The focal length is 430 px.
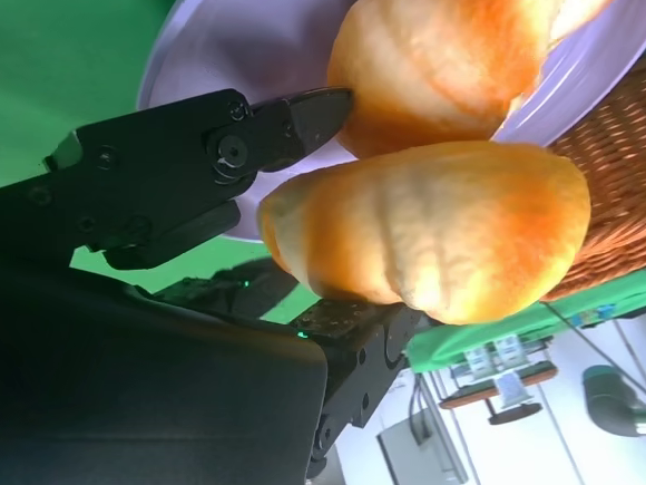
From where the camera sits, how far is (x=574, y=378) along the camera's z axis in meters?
1.672

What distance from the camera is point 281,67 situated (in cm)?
14.8

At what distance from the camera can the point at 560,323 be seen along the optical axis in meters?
0.833

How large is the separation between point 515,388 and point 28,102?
87.3 centimetres

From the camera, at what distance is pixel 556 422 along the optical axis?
5.508 ft

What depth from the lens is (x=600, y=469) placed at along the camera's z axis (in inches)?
62.56

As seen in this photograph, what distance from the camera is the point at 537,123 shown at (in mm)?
220

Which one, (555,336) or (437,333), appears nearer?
(437,333)

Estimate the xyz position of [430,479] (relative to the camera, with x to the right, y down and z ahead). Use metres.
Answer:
(0.288, 0.637, 1.161)

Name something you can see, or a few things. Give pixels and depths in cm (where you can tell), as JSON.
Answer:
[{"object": "basket", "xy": [626, 157], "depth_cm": 20.6}, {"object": "roll", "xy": [436, 236], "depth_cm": 9.8}, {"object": "plate", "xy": [225, 47]}]

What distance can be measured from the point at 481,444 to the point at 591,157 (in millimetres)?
1788

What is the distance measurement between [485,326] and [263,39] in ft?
2.535

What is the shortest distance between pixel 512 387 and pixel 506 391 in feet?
0.049

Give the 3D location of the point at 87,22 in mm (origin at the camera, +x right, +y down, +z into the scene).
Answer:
(-64, -59, 116)

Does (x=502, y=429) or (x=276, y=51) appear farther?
(x=502, y=429)

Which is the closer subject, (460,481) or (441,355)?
(441,355)

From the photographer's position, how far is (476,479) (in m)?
1.688

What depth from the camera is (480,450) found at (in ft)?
5.600
